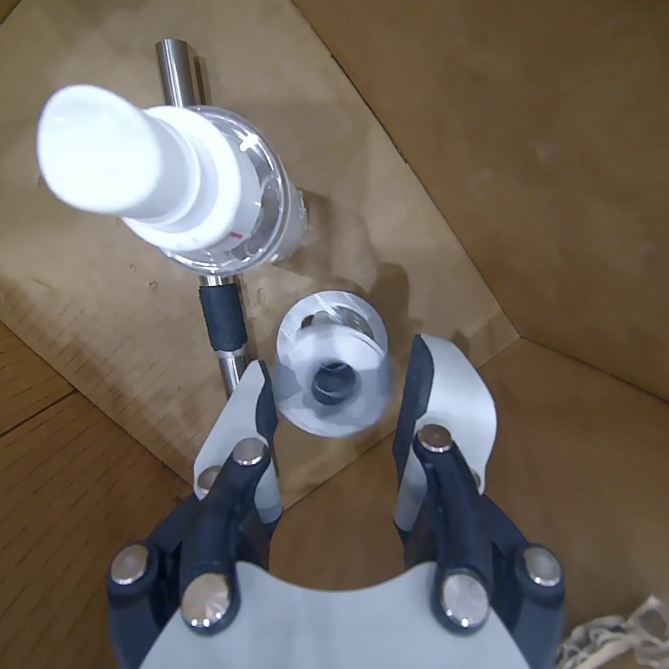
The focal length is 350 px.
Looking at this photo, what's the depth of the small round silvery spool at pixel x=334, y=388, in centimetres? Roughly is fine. Estimated at 14 centimetres.
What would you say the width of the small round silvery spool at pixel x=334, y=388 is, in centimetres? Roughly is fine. The small round silvery spool at pixel x=334, y=388: about 5 centimetres.
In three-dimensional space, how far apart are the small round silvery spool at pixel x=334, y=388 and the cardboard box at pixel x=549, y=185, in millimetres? It comes to 102 millimetres.
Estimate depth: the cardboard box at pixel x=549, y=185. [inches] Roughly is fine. I'd say 4 inches.
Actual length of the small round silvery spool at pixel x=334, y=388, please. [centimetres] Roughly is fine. close to 6 centimetres
